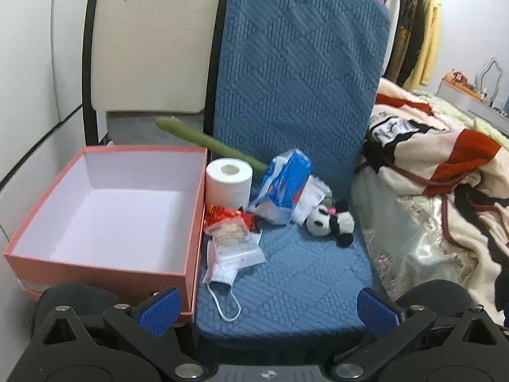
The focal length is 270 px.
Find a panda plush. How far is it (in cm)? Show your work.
Position in the image: (324, 220)
Opposite edges: (327, 235), (341, 200)
Apparent size = sqrt((341 - 327)^2 + (235 - 200)^2) = 38 px
Physical size ≈ 8.5 cm
Depth = focal length * physical size / apparent size = 270 * 8.5 / 38 = 60.4 cm
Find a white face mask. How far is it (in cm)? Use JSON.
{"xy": [225, 273], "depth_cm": 43.4}
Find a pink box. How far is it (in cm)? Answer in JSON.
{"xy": [116, 224], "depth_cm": 50.9}
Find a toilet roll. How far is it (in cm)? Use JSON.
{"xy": [229, 176], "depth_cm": 52.1}
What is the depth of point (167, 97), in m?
0.523
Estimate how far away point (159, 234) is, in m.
0.516
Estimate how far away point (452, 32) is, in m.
1.810
